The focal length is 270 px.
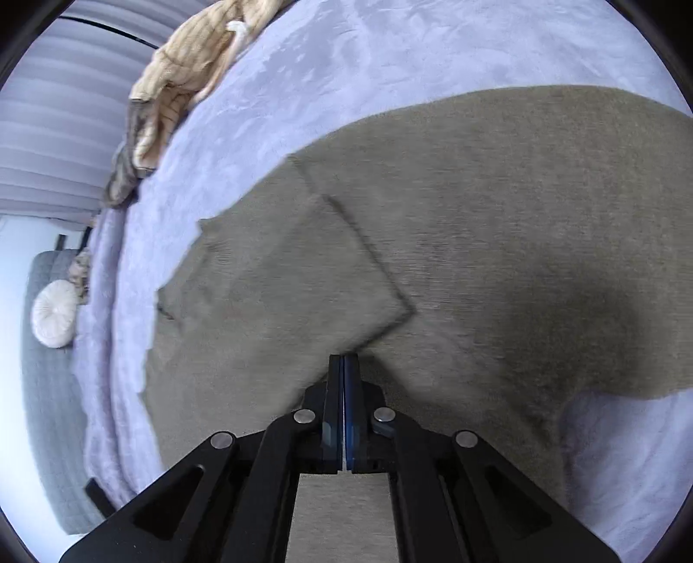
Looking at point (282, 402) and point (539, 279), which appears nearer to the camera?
point (539, 279)

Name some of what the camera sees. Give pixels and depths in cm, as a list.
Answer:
- ribbed sleeve cuff (329, 277): 13.8 cm
- sweater (498, 217): 9.2 cm

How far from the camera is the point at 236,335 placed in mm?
177

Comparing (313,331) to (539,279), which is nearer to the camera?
(539,279)

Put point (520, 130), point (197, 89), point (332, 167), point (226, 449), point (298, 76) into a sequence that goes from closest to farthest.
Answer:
1. point (226, 449)
2. point (520, 130)
3. point (332, 167)
4. point (298, 76)
5. point (197, 89)

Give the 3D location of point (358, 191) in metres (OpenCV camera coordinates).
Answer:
(0.009, -0.054, 0.131)

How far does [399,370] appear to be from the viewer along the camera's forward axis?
112mm

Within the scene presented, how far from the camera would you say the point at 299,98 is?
162 mm

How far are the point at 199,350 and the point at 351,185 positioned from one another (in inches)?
7.18

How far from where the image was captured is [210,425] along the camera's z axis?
19.2 cm

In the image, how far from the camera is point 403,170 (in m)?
0.117

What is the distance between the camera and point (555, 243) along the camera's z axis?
77mm

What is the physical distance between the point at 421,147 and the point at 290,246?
0.091 meters

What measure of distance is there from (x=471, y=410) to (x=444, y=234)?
0.074 metres

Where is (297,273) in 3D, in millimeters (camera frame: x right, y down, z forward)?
(-25, -12, 150)

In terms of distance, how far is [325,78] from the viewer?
0.149 meters

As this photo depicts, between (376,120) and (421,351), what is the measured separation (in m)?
0.123

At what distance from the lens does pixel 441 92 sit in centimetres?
10.5
